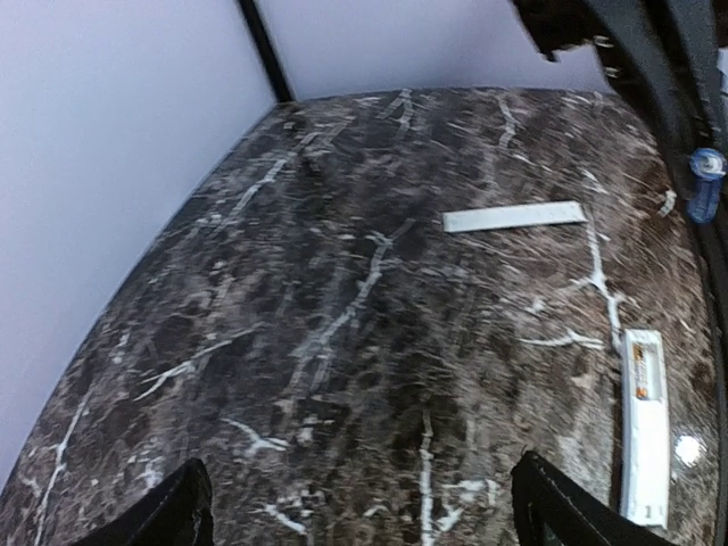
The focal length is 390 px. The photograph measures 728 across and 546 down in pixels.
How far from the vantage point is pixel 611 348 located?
26.7 cm

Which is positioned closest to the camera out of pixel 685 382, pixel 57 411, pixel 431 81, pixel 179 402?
pixel 685 382

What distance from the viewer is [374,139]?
56.3 cm

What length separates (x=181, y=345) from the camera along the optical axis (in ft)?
1.291

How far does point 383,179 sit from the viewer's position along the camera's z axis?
489mm

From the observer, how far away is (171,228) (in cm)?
56.1

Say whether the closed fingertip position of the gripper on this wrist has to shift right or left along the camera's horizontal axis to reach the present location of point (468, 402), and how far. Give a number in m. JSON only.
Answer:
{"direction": "right", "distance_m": 0.084}

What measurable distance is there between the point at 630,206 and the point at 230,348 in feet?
1.495

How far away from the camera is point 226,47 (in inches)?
26.25

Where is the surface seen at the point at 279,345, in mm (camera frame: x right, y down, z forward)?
(-71, 67, 362)

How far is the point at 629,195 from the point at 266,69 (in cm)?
76.2

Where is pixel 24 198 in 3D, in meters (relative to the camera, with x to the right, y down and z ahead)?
(-0.429, -0.099, 0.374)

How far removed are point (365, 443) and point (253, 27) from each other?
32.39 inches

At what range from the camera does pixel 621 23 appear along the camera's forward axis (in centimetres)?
8.2

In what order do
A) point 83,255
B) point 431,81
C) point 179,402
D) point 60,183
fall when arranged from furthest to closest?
point 431,81
point 83,255
point 60,183
point 179,402

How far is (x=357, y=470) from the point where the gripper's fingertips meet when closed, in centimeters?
19.6

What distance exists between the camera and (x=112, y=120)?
479 mm

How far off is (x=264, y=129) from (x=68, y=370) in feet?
1.779

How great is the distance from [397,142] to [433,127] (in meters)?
0.062

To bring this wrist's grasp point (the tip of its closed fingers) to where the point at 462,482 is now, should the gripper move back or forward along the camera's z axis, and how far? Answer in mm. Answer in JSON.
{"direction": "forward", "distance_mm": 148}

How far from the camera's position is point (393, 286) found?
0.373m

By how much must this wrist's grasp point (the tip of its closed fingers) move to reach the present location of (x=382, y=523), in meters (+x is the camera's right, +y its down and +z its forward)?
(0.017, 0.120, 0.142)

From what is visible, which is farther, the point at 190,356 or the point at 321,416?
the point at 190,356

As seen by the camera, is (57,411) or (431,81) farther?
(431,81)

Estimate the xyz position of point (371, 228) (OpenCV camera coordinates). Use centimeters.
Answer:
(1.9, -5.2, 43.5)

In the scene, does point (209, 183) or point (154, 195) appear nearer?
point (154, 195)

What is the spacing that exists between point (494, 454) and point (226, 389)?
24.1 cm
